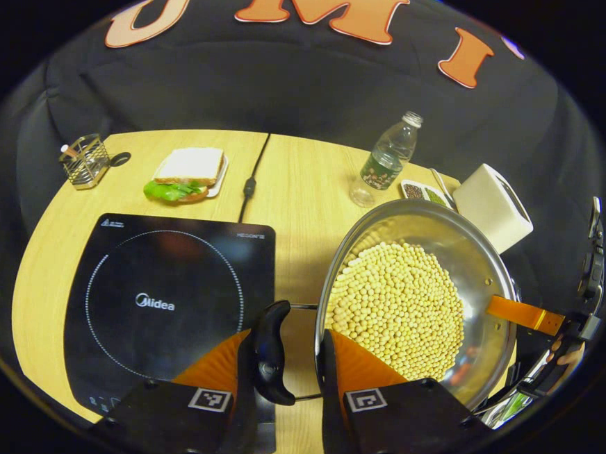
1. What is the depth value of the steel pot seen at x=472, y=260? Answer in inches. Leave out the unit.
8.0
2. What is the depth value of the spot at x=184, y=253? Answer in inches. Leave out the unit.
8.1
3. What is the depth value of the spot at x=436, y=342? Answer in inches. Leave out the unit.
6.5
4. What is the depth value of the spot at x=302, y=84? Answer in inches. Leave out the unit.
15.8
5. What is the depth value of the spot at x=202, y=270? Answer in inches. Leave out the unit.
7.9
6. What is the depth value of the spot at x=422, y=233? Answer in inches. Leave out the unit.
8.6
